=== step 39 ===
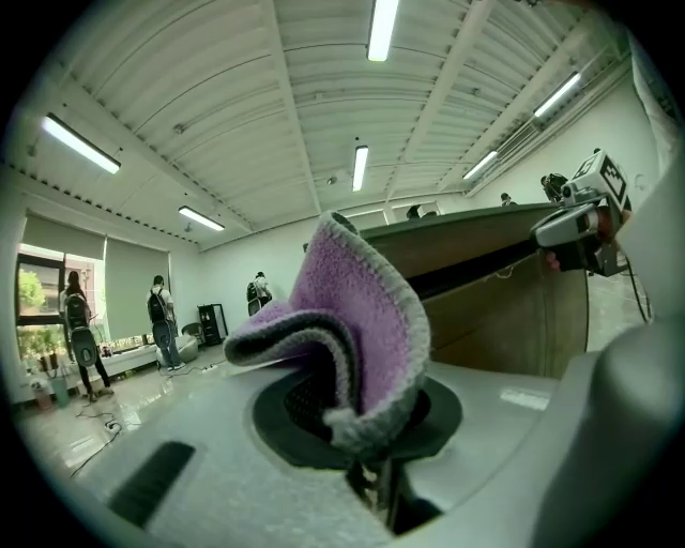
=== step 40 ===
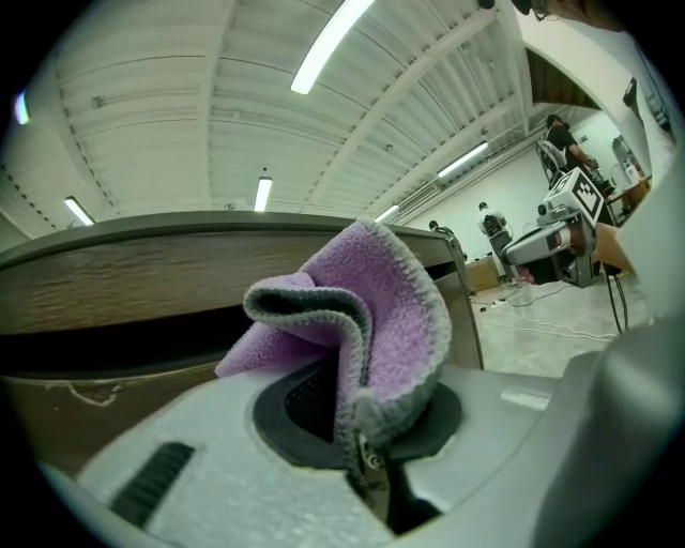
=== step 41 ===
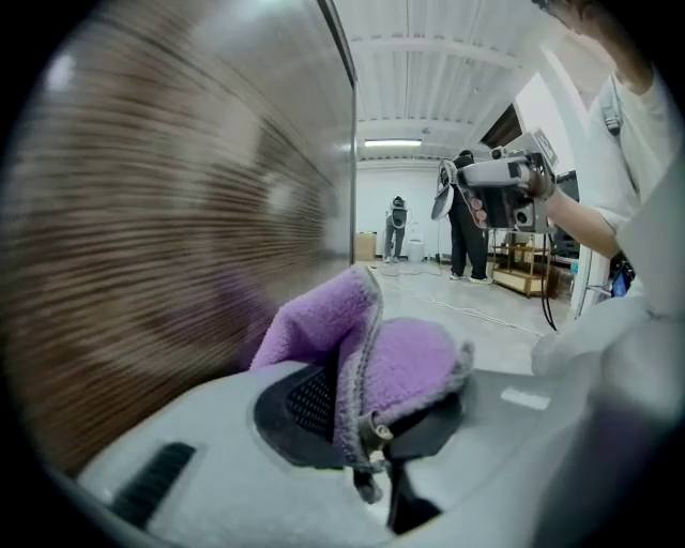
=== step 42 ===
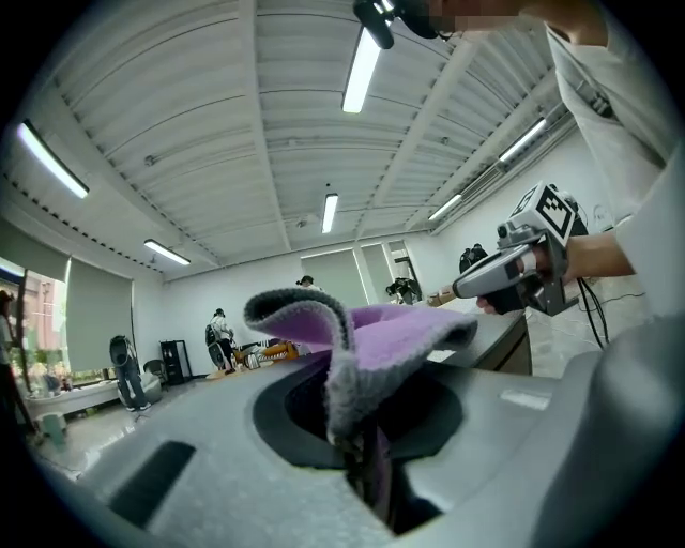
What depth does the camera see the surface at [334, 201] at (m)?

2.43 m

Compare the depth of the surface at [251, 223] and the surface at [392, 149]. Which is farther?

the surface at [251, 223]

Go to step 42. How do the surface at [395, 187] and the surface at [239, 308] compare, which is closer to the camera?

the surface at [395, 187]

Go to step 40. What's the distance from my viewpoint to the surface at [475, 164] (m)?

3.00 m

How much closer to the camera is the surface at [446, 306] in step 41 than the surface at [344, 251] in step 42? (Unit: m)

3.67 m

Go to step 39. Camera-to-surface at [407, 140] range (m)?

2.37 m

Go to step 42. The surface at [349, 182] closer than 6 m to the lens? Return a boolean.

true

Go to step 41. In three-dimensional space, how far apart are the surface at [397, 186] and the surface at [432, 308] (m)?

4.01 m

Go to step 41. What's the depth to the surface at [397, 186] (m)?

4.02 m

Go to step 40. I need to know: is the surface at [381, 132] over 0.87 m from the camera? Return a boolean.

true

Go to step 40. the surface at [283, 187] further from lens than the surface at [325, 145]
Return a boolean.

true

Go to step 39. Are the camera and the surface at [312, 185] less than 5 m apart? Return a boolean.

true

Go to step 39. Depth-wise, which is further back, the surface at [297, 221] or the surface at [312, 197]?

the surface at [297, 221]

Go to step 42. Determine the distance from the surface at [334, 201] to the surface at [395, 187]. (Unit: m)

1.45 m

